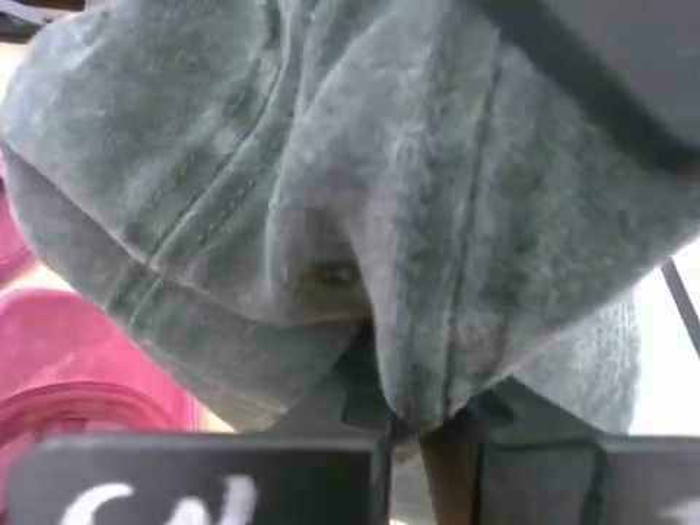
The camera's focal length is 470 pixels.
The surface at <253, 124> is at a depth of 79 mm.
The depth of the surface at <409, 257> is 66 mm.
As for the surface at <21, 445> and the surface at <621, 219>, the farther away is the surface at <21, 445>.
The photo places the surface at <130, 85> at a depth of 83 mm.
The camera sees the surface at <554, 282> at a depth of 66 mm.
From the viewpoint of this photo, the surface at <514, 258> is 66 mm away.
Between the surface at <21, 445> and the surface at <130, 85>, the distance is 363 mm.
